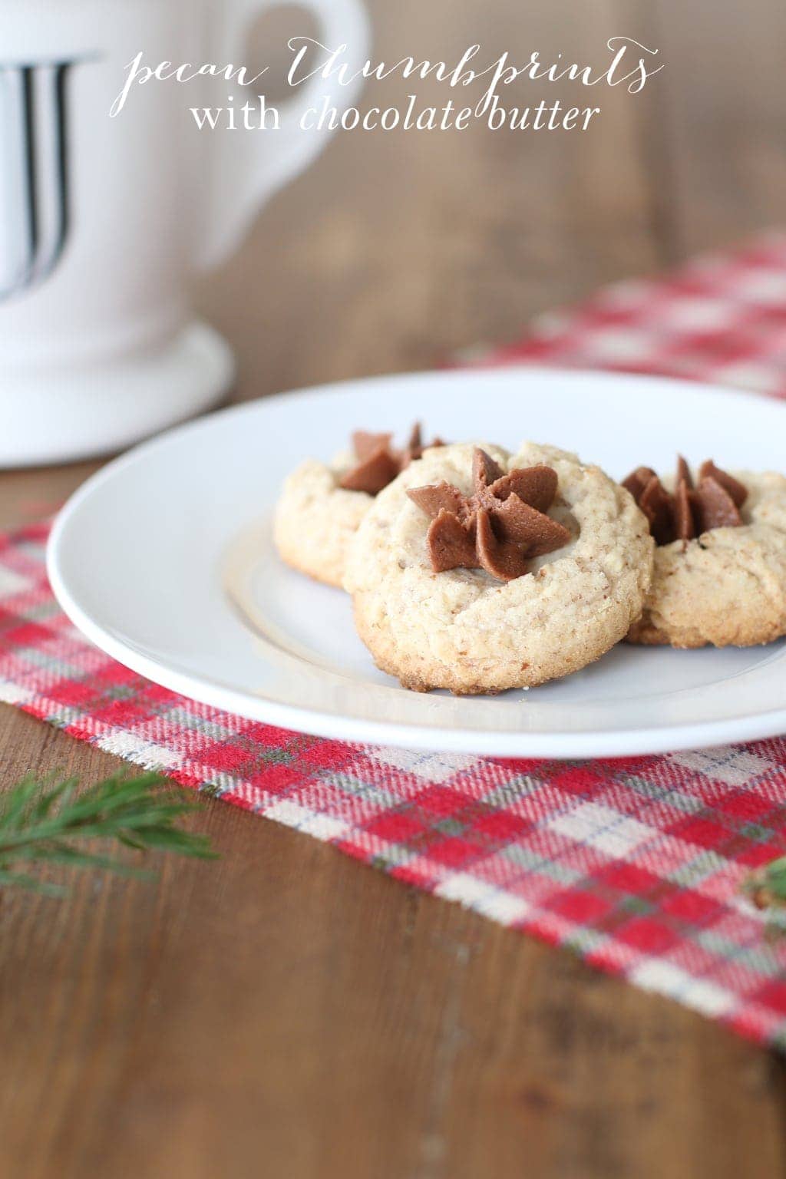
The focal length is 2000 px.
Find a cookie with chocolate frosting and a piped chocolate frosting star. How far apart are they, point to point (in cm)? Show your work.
Cookie with chocolate frosting: pixel (497, 569), depth ≈ 32.9 cm
Piped chocolate frosting star: pixel (491, 519), depth ≈ 33.2 cm
Offset in the image plane ≈ 0.8 cm
Depth offset = 33.2 − 32.9 = 0.3 cm
Distance = √(offset in the image plane² + depth offset²) = √(0.8² + 0.3²) = 0.9 cm
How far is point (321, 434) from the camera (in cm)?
43.4
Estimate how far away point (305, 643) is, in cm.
35.5
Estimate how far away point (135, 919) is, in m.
0.293
